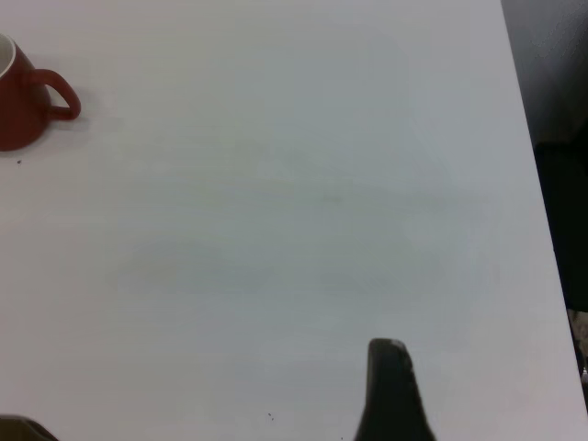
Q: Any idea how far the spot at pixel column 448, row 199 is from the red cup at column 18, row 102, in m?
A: Around 0.419 meters, point to point.
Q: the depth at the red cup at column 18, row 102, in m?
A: Somewhere near 0.528 meters.
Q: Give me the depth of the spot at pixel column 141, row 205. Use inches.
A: Looks like 21.5 inches.
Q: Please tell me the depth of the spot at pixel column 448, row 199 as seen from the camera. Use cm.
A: Roughly 54.9 centimeters from the viewpoint.
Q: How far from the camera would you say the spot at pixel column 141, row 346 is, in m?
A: I'd say 0.479 meters.
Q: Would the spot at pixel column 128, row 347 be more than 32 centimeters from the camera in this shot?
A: Yes.
